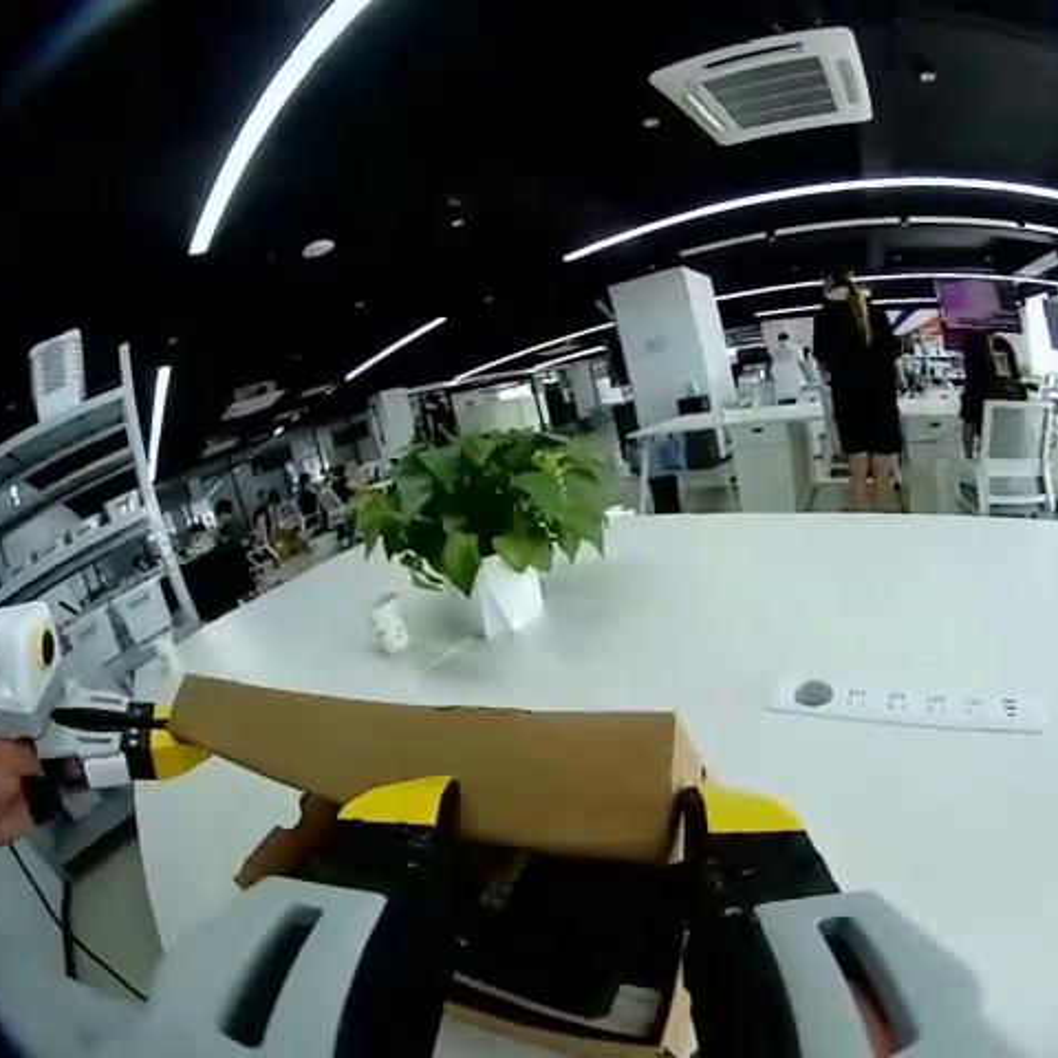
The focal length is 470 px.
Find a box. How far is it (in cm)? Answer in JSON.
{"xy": [576, 783], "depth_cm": 10.6}
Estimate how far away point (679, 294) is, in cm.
470.4
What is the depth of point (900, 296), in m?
4.24
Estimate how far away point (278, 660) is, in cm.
78.5
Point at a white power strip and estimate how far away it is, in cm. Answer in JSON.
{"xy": [836, 699], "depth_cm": 37.8}
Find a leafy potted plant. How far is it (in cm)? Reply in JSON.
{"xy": [477, 512], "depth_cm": 58.8}
